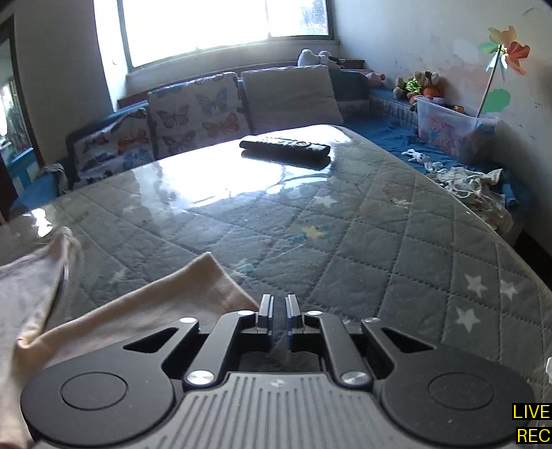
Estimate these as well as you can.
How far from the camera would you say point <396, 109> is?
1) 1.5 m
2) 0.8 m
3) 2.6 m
1
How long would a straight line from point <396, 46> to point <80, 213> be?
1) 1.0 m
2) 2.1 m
2
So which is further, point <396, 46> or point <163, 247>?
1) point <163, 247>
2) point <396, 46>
2
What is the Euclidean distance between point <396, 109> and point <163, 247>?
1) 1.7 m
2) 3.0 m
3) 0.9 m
1
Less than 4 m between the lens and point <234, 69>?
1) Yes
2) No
1
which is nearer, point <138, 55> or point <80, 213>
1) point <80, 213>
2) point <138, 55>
1
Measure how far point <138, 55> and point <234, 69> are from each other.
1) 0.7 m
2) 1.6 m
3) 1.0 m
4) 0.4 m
3
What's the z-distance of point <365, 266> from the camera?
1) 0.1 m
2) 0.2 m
2
